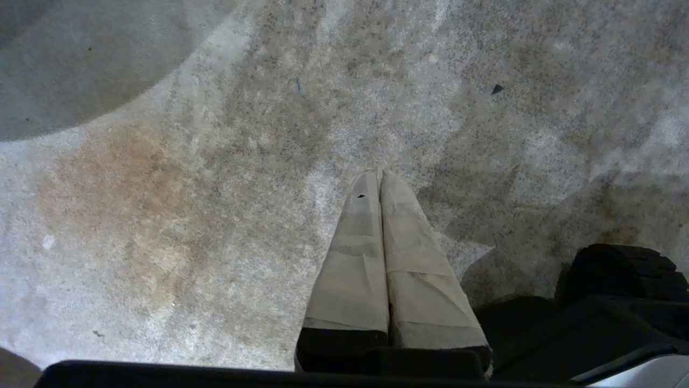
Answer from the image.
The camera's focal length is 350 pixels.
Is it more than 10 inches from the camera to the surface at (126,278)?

yep

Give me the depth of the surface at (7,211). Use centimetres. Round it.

Roughly 51 centimetres.

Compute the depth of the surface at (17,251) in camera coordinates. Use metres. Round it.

0.53 metres.

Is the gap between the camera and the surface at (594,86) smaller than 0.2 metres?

nope

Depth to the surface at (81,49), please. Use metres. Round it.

It's 0.44 metres away.

